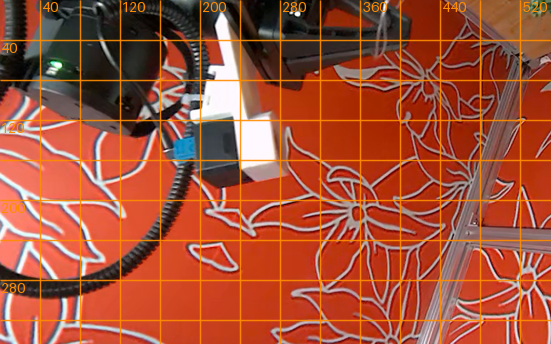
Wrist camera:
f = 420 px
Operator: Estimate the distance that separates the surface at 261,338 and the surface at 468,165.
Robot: approximately 20.8in
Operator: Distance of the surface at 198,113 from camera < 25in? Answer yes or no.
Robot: yes
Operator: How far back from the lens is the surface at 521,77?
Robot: approximately 34.4in
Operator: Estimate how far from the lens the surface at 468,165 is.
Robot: approximately 33.6in
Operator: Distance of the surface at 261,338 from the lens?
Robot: approximately 29.4in
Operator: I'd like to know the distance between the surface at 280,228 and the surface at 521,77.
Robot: approximately 25.2in
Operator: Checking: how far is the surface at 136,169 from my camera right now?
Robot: approximately 28.8in
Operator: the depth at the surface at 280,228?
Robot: approximately 30.1in
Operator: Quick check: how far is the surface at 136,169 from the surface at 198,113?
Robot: approximately 19.6in
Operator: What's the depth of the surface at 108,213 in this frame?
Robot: approximately 28.3in
